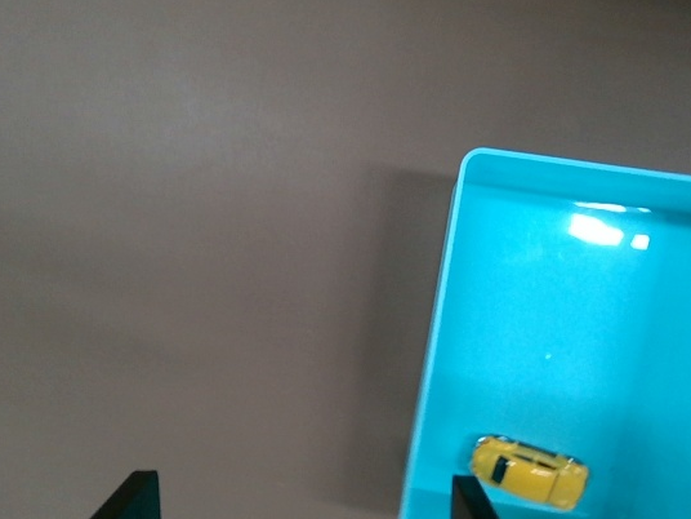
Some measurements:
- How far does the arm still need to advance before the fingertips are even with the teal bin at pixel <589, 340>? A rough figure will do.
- ~29 cm.
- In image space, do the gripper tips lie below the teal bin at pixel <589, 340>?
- Yes.
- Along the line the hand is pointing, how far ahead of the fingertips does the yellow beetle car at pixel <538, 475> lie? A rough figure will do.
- ~27 cm.
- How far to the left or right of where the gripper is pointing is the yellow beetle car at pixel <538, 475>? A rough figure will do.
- 19 cm to the right.
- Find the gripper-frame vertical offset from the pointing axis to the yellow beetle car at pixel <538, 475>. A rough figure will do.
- 13 cm down.
